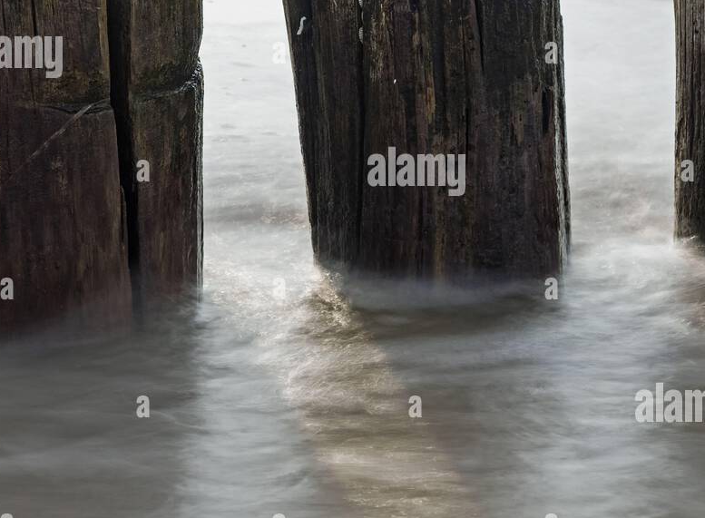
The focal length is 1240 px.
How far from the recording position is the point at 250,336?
3849 mm

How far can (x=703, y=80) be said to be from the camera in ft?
13.1

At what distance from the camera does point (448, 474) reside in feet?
10.1

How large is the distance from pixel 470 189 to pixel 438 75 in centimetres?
36

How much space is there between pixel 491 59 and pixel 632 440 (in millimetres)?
1160

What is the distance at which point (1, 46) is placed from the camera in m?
3.14

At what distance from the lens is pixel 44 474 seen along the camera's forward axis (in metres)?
3.12

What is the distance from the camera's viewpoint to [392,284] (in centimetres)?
392

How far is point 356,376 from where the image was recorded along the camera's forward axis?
143 inches

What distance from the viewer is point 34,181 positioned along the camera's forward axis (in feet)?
10.9

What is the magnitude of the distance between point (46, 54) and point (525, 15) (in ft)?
4.40

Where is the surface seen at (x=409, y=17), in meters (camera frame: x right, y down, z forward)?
(0.16, -0.70, 3.55)

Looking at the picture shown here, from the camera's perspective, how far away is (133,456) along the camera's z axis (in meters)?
3.21

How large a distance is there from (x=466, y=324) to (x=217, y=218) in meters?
1.40

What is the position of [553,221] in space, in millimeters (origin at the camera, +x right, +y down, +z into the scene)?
(631, -117, 3863)

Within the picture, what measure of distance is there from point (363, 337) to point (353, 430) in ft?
1.78

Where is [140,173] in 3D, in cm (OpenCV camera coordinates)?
(-59, -24, 347)

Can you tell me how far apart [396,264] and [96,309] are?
0.93m
